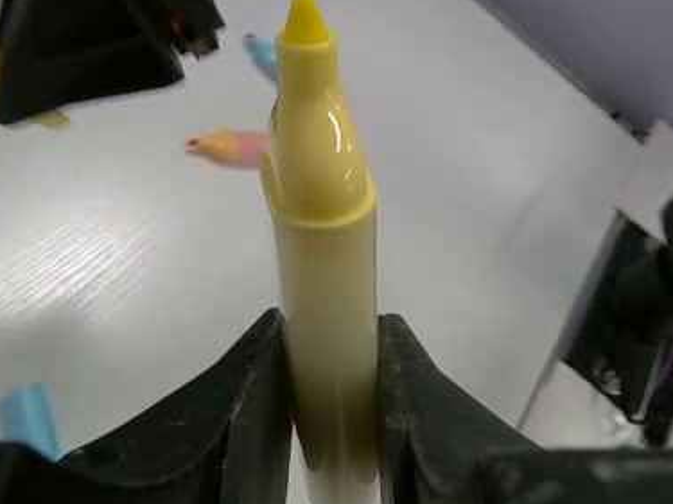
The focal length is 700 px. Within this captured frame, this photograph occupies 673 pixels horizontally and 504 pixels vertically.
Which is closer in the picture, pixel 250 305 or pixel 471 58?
pixel 250 305

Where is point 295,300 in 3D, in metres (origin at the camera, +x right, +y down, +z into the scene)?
(-0.006, 0.007, 0.108)

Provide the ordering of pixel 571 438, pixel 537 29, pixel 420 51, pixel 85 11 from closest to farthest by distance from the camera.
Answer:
pixel 85 11 < pixel 571 438 < pixel 420 51 < pixel 537 29

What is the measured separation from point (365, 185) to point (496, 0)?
0.78 m

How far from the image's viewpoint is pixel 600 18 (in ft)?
2.49

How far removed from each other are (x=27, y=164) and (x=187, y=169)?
0.326 ft

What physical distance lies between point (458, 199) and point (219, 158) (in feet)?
0.67

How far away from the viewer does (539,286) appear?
57.2 cm

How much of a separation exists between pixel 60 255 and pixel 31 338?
5.3 cm

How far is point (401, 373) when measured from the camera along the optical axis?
10.5 cm

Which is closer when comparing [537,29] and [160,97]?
[160,97]

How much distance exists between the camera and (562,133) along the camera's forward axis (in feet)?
2.29

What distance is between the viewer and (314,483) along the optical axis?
41 millimetres

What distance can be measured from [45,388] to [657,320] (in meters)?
0.45

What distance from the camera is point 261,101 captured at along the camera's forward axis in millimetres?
541

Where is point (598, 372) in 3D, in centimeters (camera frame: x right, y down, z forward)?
(20.7, 9.5, 54.6)

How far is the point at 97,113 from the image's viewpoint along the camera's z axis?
472 mm

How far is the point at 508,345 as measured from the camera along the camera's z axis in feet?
1.72

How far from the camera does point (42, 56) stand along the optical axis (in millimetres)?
262

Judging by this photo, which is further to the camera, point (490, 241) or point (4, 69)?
point (490, 241)

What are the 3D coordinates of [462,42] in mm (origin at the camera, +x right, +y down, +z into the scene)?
(127, -212, 703)

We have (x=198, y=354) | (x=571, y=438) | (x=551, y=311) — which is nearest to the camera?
(x=198, y=354)
